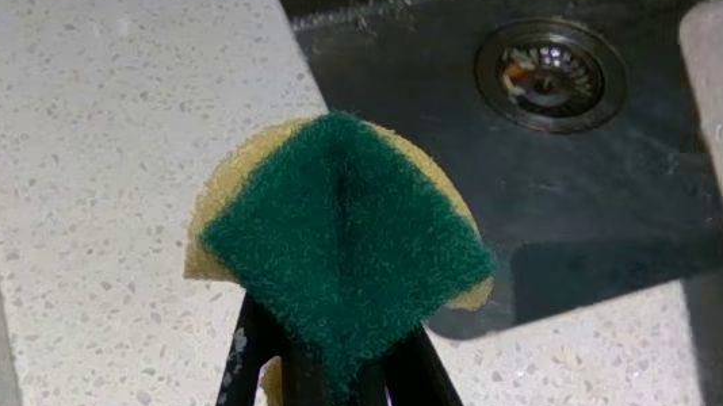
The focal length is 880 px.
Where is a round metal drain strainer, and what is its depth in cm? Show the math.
Location: (550, 73)
Edges: (475, 75), (623, 75)
Size in the image = 623 - 475 = 148 px
Physical size ~ 11.8 cm
Distance = focal length * physical size / size in the image = 880 * 11.8 / 148 = 70.2 cm
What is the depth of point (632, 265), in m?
0.615
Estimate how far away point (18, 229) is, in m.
0.363
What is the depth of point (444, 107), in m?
0.683
